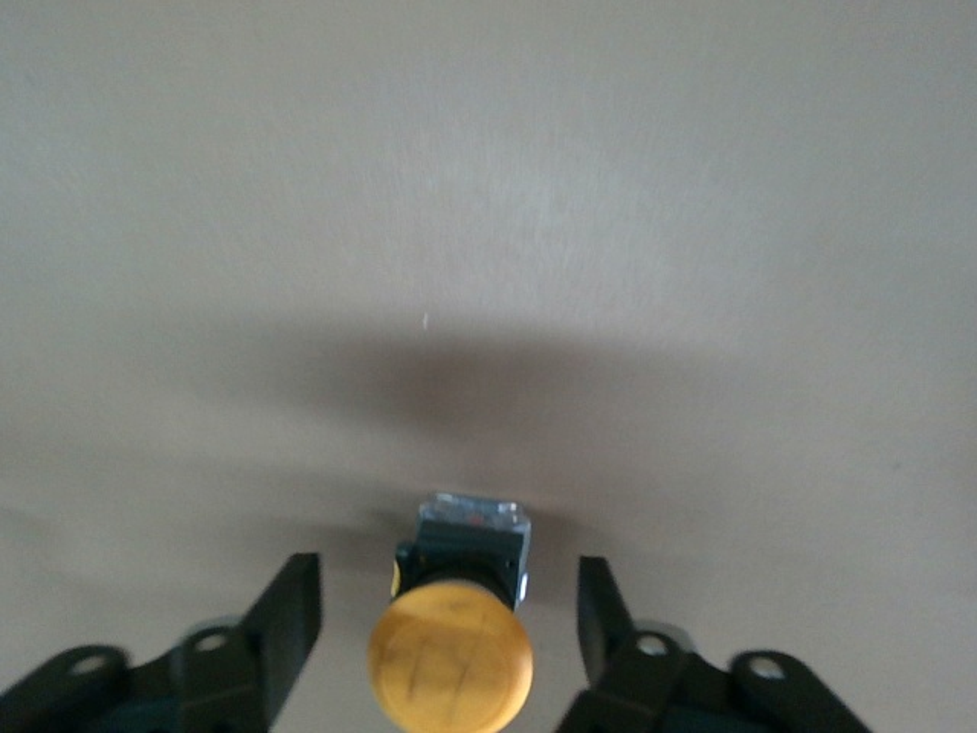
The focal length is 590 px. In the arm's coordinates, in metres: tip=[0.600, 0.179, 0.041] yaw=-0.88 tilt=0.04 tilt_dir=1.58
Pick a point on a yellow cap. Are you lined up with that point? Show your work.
Yellow cap: pixel (449, 649)
Going straight down, the gripper lands at: (453, 583)
Error right in the picture ≈ 0.002 m
Error up in the picture ≈ -0.001 m
Picture right, in the arm's axes = (cos(yaw), sin(yaw)) = (cos(-0.88), sin(-0.88)) = (0.637, -0.771)
Picture up, in the arm's axes = (-sin(yaw), cos(yaw)) = (0.771, 0.637)
Move = error right × picture right + error up × picture up = 0.002 × (0.637, -0.771) + (-0.001) × (0.771, 0.637) = (0.001, -0.002) m
New position = tip + move = (0.600, 0.179) + (0.001, -0.002) = (0.601, 0.177) m
Length of the move = √(0.001² + (-0.002)²) = 0.002 m
Lined up (within 0.02 m)? 0.002 < 0.02, so yes
